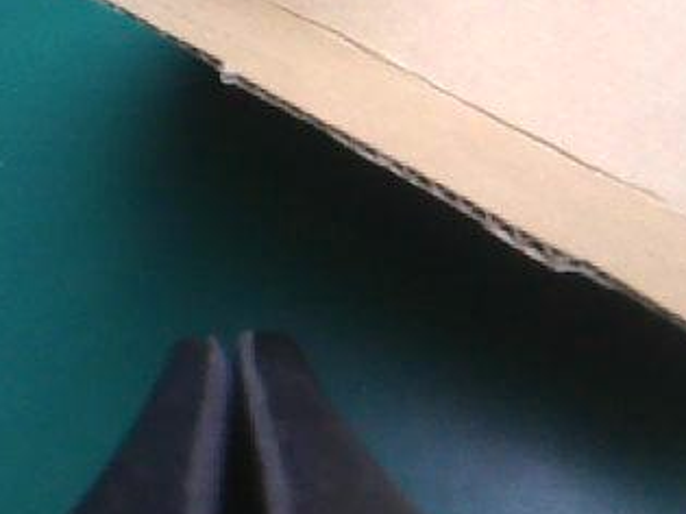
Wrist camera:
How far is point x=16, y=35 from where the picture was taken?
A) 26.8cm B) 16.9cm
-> A)
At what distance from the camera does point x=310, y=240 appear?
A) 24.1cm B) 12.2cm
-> A)
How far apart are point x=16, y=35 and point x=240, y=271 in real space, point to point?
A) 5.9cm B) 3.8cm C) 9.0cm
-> C)
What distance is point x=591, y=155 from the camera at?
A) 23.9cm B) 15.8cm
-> A)
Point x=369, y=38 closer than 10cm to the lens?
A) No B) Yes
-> A)
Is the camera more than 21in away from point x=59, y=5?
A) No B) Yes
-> A)
